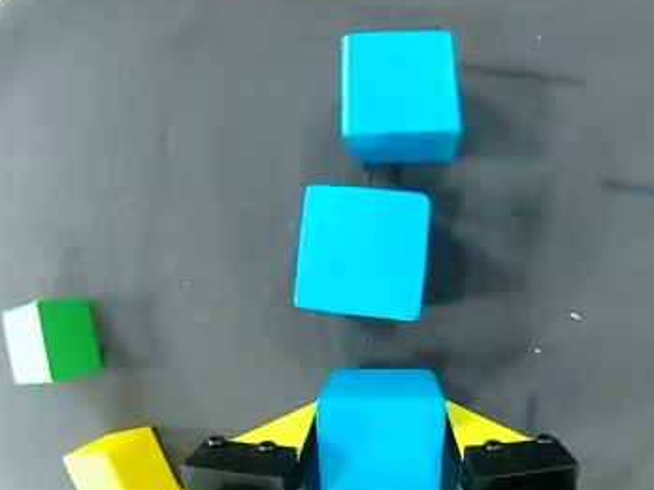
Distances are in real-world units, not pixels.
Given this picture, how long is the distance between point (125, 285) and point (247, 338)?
56 millimetres

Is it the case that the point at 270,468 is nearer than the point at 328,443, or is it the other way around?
the point at 270,468

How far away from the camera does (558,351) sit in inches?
4.21

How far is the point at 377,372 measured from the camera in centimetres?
10.8

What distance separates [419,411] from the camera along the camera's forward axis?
0.267 feet

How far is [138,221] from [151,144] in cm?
3.0

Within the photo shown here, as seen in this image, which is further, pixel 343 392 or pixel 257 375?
pixel 257 375

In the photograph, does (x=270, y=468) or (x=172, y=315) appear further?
(x=172, y=315)

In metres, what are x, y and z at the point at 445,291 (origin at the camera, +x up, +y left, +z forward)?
(-0.014, -0.036, 0.116)

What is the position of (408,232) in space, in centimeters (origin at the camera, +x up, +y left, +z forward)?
(0.3, -1.8, 9.0)

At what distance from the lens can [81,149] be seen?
5.94 inches

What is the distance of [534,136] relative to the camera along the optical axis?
11.3cm

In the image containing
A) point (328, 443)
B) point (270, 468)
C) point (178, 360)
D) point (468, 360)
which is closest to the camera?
point (270, 468)

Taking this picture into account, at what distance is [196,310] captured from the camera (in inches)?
5.22

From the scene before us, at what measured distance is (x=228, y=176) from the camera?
13.3 cm

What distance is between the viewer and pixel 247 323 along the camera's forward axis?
128mm

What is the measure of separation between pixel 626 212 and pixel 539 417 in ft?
0.247

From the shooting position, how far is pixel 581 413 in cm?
10.3

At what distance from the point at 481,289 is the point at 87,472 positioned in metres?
0.151

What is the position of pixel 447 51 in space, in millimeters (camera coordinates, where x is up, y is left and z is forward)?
(51, -29, 91)

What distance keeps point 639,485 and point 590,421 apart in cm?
4.3

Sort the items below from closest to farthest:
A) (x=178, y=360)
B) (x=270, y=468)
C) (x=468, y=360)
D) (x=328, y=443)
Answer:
1. (x=270, y=468)
2. (x=328, y=443)
3. (x=468, y=360)
4. (x=178, y=360)

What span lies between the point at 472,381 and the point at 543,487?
0.060 meters
